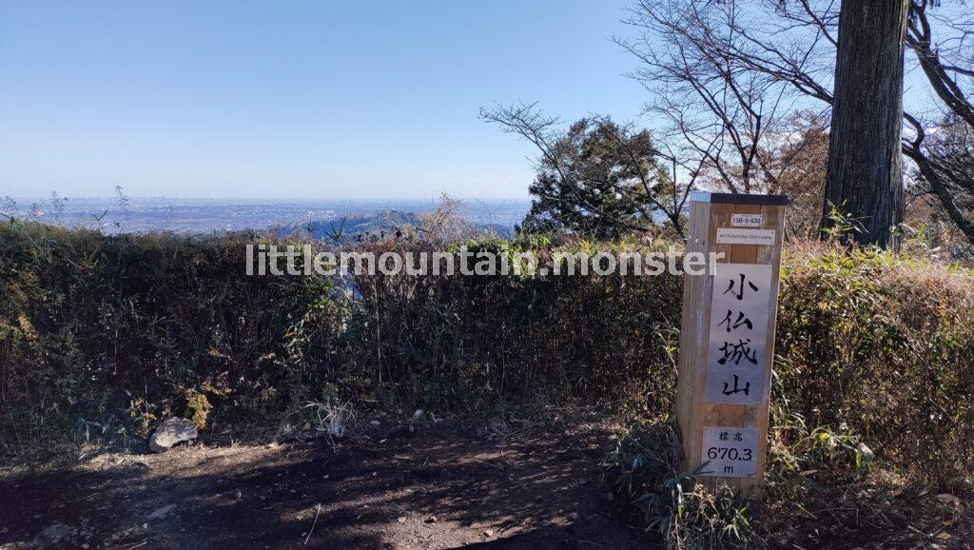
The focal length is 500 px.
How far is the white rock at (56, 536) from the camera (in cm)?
275.4
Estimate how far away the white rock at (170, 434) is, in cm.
384.6
